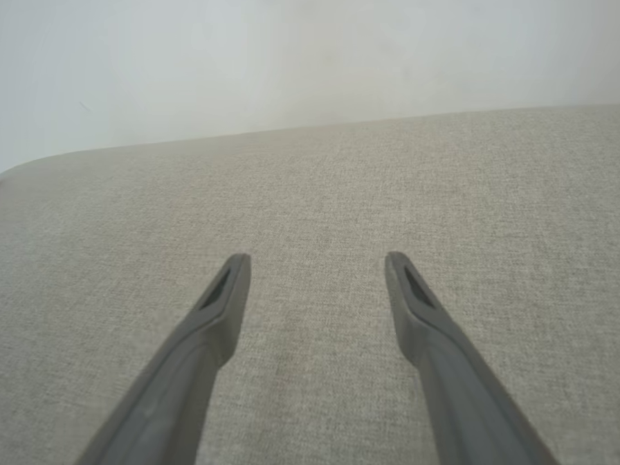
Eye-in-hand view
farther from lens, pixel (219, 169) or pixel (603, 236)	pixel (219, 169)
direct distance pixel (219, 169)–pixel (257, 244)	11.5 cm
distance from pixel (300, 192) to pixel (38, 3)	57.3 cm
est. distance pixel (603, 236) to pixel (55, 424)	23.5 cm
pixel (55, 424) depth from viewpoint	13.4 cm
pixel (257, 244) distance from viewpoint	18.3 cm
